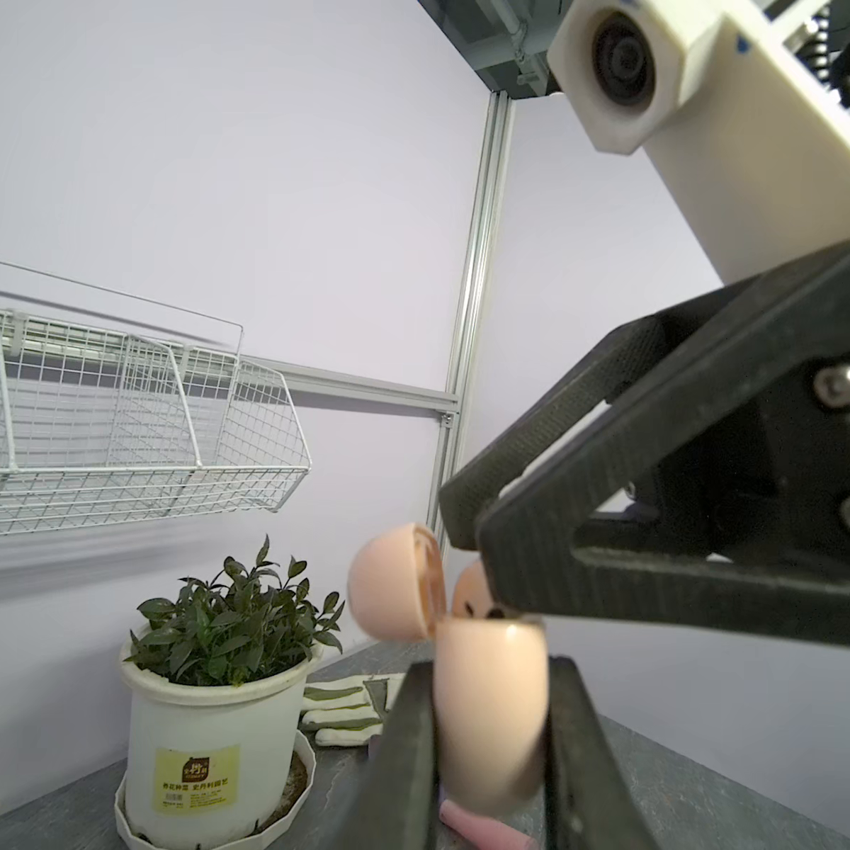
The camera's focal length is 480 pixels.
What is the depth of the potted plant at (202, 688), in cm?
39.1
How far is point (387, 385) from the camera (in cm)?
73.6
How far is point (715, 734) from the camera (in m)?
0.677
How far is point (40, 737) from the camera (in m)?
0.444
